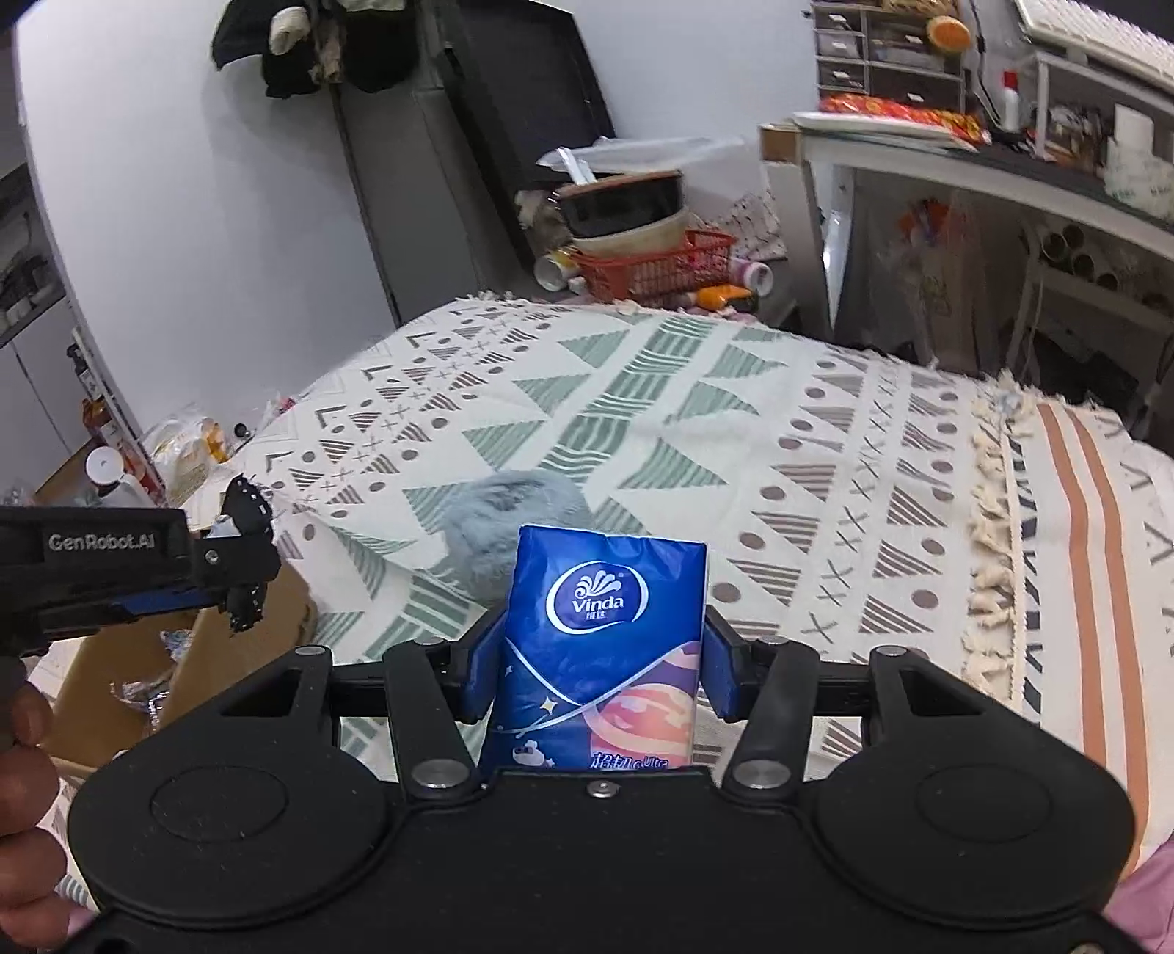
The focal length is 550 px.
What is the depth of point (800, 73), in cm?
68.1
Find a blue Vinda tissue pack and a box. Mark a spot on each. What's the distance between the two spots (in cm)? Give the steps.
Blue Vinda tissue pack: at (599, 639), depth ≈ 11.6 cm
Box: at (257, 646), depth ≈ 27.6 cm
Gap across the image ≈ 22.0 cm
Depth gap = 27.6 − 11.6 = 16.0 cm
Total distance = √(gap across the image² + depth gap²) = √(22.0² + 16.0²) = 27.2 cm
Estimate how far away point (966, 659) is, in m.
0.251
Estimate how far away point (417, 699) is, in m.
0.073
